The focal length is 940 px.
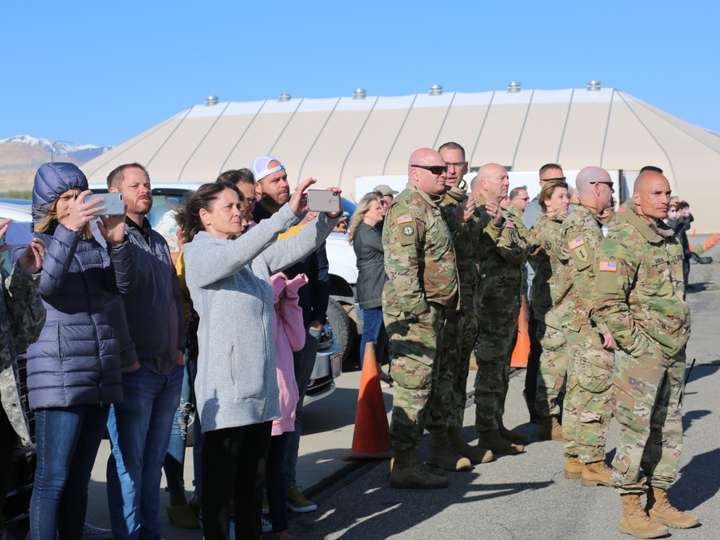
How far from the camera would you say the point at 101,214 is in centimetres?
411

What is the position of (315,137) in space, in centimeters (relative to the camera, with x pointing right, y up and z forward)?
(-285, 850, 6022)

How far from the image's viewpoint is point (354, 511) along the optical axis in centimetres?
592

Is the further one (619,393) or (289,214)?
(619,393)

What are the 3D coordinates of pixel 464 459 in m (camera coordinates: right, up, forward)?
(0.76, -1.39, 6.86)

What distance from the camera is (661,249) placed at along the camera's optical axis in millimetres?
5431

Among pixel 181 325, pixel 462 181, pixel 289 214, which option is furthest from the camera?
pixel 462 181

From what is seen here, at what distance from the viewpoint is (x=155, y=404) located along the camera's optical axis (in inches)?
192

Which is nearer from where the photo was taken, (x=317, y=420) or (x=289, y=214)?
(x=289, y=214)

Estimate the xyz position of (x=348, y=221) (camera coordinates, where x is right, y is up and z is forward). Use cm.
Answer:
(-15, 62, 1208)

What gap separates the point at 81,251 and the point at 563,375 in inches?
188

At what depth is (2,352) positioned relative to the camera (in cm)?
407

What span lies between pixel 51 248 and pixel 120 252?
37 centimetres

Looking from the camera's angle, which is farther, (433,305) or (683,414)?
(683,414)

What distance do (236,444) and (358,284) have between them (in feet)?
17.5

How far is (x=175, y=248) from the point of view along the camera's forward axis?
603cm

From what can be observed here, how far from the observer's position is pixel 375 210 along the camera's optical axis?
9.63m

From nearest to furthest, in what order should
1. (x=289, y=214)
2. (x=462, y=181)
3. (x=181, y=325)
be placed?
(x=289, y=214), (x=181, y=325), (x=462, y=181)

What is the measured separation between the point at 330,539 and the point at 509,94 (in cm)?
5820

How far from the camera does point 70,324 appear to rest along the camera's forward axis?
423 cm

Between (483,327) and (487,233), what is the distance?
772 millimetres

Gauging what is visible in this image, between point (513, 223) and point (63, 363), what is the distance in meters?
4.20

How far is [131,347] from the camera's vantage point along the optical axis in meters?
4.61
